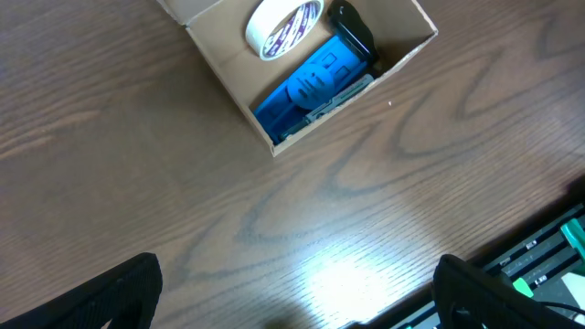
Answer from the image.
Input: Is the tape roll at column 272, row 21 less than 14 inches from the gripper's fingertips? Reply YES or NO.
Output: YES
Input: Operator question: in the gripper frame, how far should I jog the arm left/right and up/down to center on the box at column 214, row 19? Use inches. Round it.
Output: 3 inches left; 3 inches up
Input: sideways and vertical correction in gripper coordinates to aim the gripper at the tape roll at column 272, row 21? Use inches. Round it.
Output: 1 inch left, 3 inches up
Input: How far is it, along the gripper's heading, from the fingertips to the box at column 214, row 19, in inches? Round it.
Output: 9 inches
